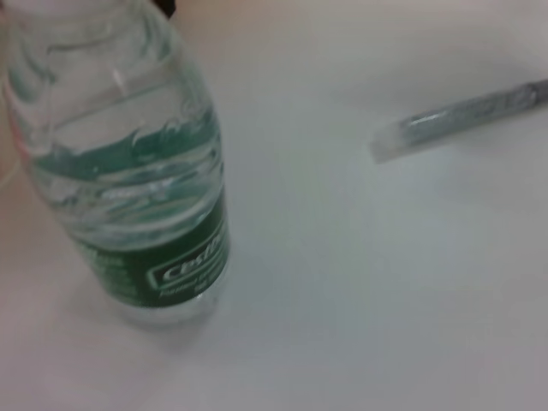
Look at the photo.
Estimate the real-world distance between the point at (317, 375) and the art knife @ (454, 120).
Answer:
164 millimetres
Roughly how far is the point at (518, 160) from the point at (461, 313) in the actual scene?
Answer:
101 millimetres
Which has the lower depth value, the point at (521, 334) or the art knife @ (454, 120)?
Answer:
the point at (521, 334)
